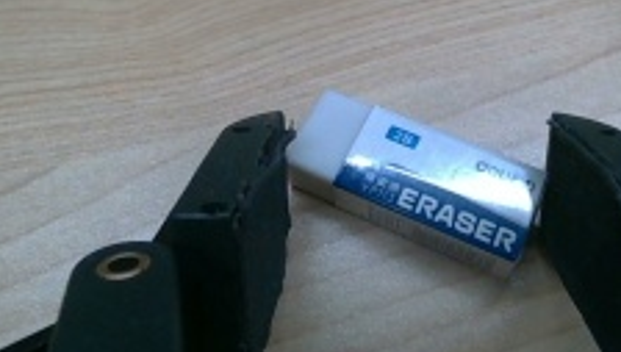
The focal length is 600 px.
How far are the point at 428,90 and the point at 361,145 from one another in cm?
3.6

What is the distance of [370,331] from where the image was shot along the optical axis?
0.335 ft

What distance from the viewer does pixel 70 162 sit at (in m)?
0.120

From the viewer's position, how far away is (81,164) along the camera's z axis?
0.119 meters

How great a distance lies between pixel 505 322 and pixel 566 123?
0.036m

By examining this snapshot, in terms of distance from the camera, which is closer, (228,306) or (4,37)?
(228,306)

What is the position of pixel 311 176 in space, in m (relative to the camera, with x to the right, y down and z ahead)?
(0.000, 0.000, 0.094)

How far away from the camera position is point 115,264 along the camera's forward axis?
0.068m

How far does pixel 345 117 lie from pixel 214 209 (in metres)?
0.033

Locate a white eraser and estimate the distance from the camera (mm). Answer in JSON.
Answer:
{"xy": [414, 198], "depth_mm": 91}

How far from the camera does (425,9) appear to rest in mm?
131

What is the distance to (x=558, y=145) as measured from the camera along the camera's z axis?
0.085m

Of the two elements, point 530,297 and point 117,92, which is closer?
point 530,297

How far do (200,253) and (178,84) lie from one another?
2.51 inches

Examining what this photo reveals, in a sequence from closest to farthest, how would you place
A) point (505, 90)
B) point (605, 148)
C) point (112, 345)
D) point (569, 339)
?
point (112, 345) → point (605, 148) → point (569, 339) → point (505, 90)

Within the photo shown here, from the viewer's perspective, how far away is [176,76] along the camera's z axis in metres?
0.127

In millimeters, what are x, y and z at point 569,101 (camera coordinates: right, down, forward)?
(53, -15, 118)

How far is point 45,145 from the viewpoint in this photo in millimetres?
122
